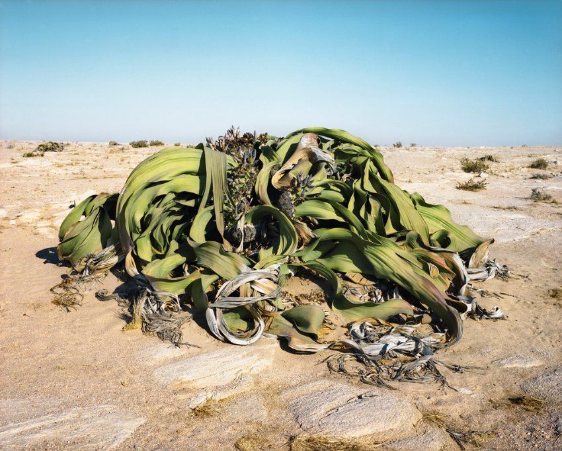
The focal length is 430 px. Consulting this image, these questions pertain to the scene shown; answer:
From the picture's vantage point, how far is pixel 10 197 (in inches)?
265

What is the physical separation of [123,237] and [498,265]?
10.0ft

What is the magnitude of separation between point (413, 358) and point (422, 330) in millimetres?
336

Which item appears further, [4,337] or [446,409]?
[4,337]

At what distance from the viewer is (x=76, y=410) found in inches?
73.2

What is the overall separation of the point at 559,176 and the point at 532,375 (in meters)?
8.44

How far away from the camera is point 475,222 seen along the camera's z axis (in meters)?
5.39

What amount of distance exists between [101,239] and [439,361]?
2750 mm

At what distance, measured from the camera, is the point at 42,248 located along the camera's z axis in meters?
4.37

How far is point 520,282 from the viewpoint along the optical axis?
11.6 feet

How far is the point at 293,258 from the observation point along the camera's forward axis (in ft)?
10.00

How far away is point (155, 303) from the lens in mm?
2740

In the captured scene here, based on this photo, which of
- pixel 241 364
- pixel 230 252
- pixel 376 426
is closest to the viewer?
pixel 376 426

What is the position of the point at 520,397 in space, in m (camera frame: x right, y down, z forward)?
(1.15, 0.82, 2.05)

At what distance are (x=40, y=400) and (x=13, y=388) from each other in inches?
8.3

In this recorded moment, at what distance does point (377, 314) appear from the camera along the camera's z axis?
2688 millimetres

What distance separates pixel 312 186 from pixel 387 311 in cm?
108

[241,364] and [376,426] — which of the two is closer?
[376,426]

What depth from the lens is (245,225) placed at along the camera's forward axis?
3.03m

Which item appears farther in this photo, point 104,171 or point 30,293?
point 104,171

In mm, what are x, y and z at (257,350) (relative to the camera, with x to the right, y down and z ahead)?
(-133, 710, 2418)

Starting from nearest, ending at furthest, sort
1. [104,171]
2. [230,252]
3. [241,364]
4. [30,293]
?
1. [241,364]
2. [230,252]
3. [30,293]
4. [104,171]

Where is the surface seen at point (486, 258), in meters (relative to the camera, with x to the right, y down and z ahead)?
(1.74, 0.28, 3.62)
